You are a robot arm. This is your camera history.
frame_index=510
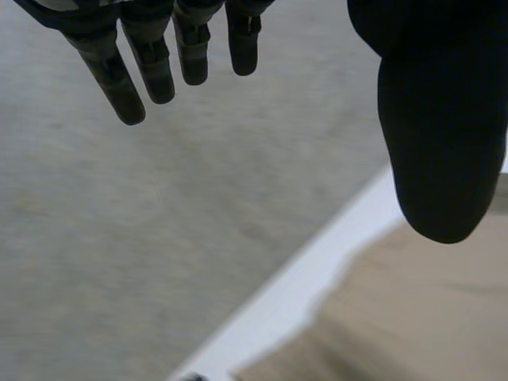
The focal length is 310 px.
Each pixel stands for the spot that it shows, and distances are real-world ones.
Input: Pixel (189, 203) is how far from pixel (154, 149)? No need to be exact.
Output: Around 13 centimetres
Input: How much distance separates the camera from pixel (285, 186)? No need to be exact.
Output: Around 68 centimetres
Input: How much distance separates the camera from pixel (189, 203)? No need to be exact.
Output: Around 61 centimetres
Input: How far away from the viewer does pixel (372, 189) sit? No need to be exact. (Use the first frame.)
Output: Around 72 centimetres
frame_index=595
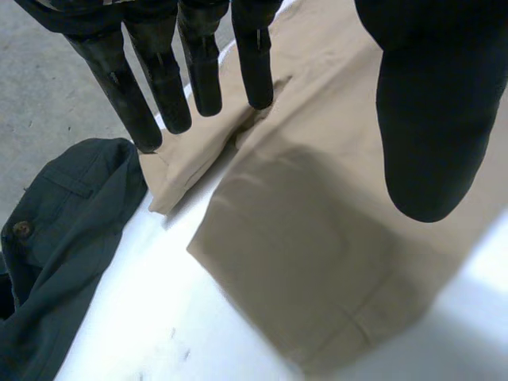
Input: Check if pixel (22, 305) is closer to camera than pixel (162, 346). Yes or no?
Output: No
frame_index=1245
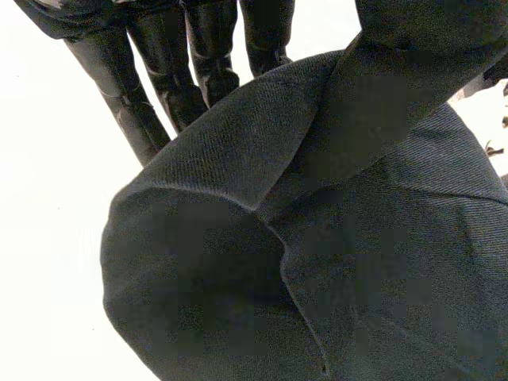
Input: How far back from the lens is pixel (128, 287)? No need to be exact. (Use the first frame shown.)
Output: Around 57 centimetres
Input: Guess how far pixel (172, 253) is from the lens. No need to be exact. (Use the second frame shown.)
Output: Around 28 centimetres
